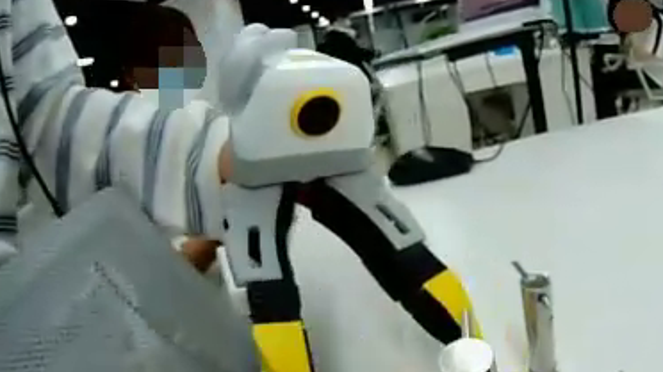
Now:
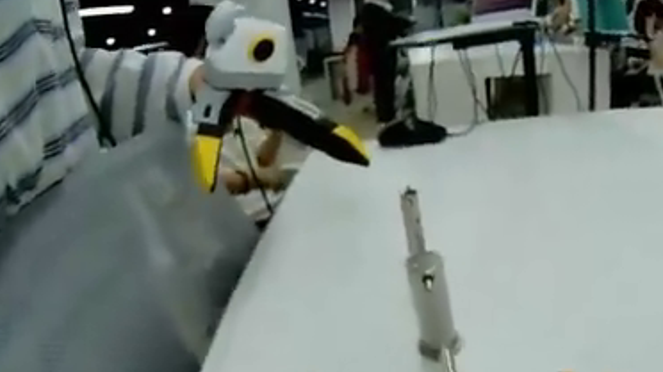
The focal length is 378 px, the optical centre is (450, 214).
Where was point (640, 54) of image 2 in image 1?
[612, 49]
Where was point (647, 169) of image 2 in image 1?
out of view
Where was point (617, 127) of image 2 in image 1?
[660, 130]
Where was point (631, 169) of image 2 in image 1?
out of view
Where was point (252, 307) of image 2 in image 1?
out of view
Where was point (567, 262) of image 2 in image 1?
out of view
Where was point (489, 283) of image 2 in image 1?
out of view
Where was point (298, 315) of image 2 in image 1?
out of view
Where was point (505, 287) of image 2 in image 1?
out of view
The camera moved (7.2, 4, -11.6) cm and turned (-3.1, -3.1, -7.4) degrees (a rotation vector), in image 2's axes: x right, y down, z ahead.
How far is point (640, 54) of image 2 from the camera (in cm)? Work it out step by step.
Same point in image 1: (612, 49)
Lens distortion: too large to triangulate
Depth ≈ 208.7 cm
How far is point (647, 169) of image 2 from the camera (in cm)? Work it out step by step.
Same point in image 1: out of view, so can't triangulate
Depth ≈ 41.9 cm
